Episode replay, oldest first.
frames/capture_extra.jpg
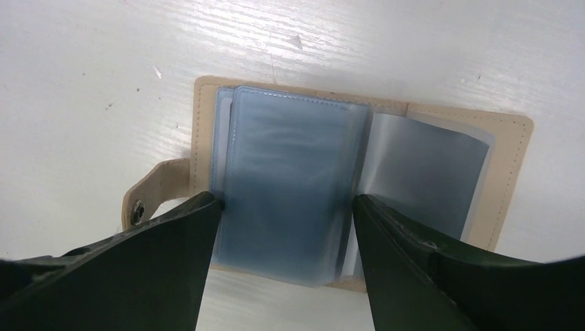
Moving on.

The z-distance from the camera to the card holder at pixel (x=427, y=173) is 142mm.
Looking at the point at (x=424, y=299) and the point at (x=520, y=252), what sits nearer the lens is the point at (x=424, y=299).
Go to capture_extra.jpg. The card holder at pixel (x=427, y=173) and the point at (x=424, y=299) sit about 82mm from each other.
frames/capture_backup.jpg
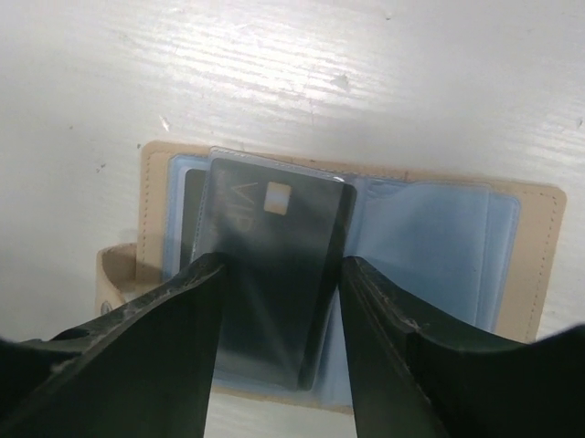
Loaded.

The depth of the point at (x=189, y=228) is 156mm.
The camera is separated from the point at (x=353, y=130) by 148mm.
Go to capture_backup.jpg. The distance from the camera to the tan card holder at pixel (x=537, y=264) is 153mm.
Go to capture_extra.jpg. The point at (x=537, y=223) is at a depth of 153mm.
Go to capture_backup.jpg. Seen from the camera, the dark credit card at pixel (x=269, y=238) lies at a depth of 148mm.
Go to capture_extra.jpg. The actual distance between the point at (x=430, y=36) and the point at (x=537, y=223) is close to 112mm.
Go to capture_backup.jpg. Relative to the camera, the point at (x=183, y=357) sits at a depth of 91mm.
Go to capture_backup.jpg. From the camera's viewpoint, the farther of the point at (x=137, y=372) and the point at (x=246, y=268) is the point at (x=246, y=268).
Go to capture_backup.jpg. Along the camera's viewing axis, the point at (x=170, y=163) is 155mm out.
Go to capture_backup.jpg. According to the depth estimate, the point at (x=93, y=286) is 169mm from the camera.
